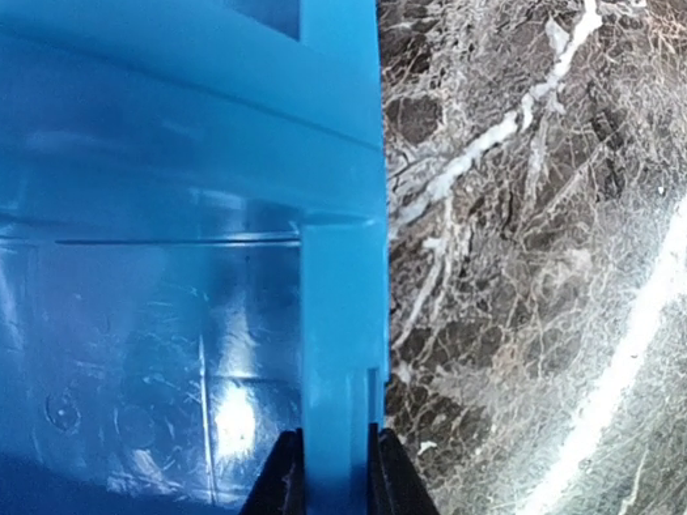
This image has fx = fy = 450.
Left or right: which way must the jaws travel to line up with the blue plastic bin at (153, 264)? left
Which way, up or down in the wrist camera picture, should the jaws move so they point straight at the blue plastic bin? up
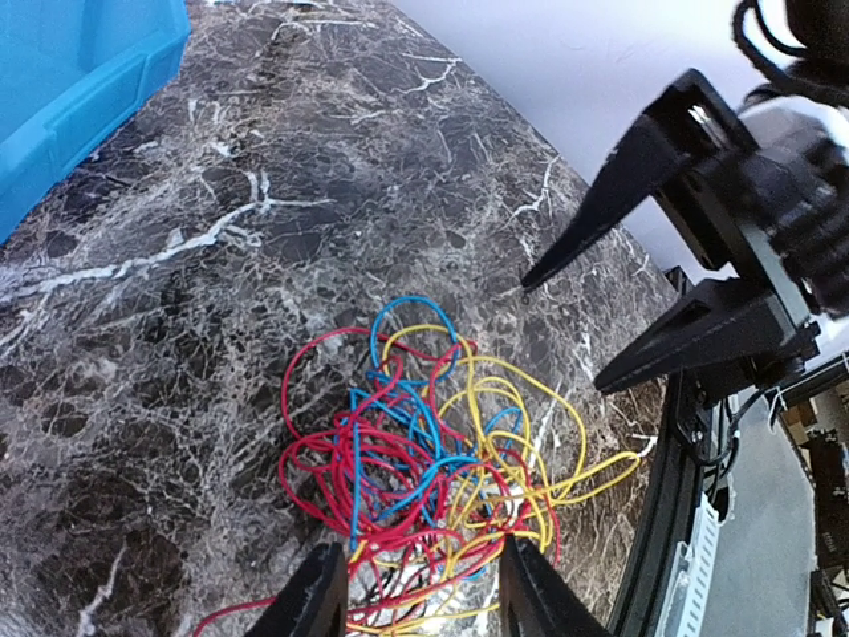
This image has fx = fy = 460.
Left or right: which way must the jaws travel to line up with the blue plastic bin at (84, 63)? left
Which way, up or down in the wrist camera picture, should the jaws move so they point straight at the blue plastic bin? up
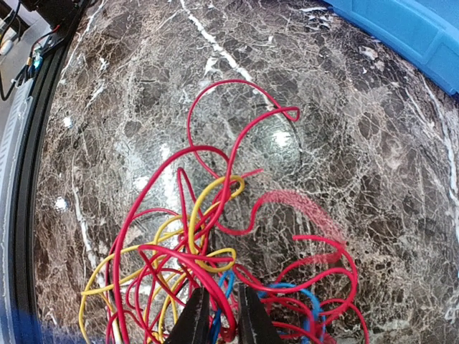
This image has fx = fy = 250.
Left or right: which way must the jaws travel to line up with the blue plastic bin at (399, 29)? right
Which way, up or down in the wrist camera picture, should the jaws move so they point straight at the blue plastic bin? up
